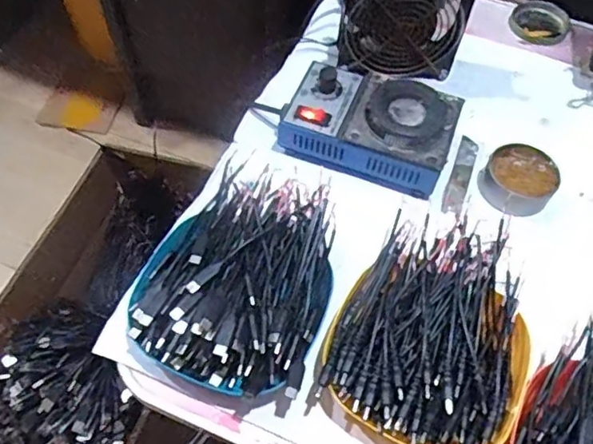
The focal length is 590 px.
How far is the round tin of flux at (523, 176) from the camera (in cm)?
54.2
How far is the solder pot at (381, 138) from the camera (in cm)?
54.7
